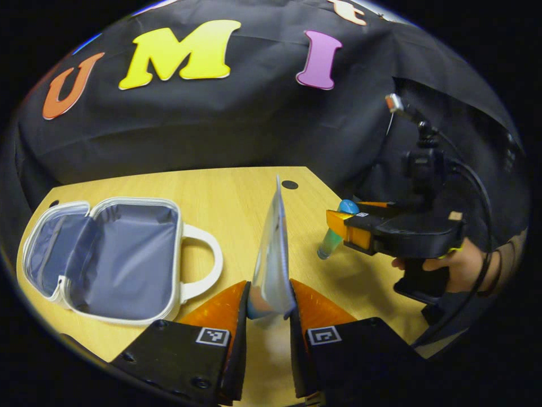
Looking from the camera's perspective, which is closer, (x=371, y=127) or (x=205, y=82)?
(x=205, y=82)

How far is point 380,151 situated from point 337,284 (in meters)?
0.635

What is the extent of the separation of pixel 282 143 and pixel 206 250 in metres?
0.477

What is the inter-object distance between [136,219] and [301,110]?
60.3 centimetres

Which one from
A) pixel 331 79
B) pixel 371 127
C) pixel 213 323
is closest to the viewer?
pixel 213 323

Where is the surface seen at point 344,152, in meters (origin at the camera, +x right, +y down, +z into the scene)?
(0.304, -0.241, 0.676)

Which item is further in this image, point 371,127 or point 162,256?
point 371,127

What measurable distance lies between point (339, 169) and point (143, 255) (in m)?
0.765

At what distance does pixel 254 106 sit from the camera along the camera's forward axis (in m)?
0.479

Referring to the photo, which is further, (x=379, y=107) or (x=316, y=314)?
(x=379, y=107)

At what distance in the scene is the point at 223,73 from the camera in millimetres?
373

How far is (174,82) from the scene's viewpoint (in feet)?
1.103

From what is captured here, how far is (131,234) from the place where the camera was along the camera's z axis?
279mm

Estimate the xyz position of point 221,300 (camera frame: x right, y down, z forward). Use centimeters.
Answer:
(-3.2, 7.1, 9.8)

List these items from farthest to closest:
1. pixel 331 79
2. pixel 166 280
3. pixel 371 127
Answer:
pixel 371 127
pixel 331 79
pixel 166 280

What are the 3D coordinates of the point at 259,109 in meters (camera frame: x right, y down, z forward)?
(-0.036, -0.330, 0.492)

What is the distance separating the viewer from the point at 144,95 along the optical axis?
12.62 inches

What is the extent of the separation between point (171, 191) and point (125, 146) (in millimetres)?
243

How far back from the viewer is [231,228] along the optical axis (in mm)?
374

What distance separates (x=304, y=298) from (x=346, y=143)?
707 millimetres

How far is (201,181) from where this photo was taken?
0.507 meters

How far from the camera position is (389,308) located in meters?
0.240

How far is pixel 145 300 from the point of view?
0.189 m
